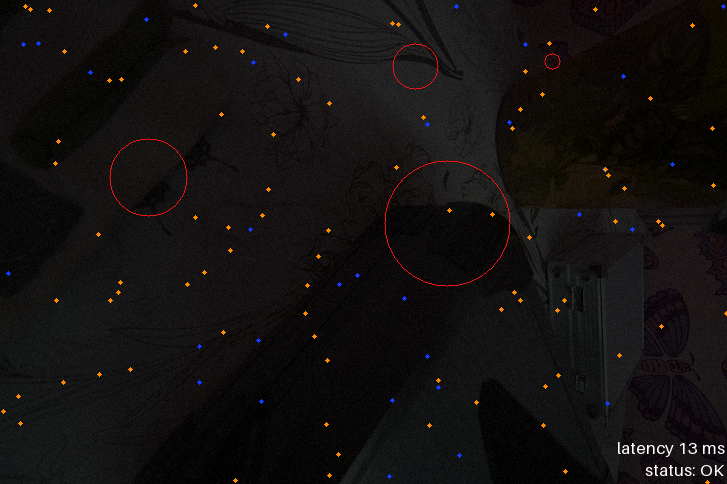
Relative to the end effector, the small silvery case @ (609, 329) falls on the right.
